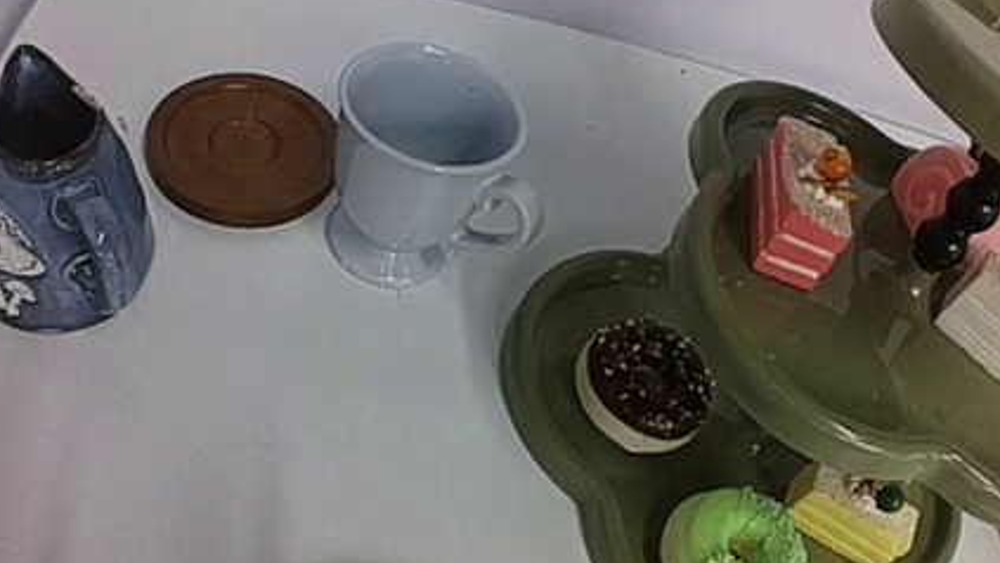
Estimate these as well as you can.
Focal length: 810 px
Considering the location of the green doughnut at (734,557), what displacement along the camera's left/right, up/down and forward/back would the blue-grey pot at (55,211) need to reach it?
right: 26.9 cm; down: 14.6 cm; forward: 6.0 cm
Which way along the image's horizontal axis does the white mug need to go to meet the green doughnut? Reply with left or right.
right
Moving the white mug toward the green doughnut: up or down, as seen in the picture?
down
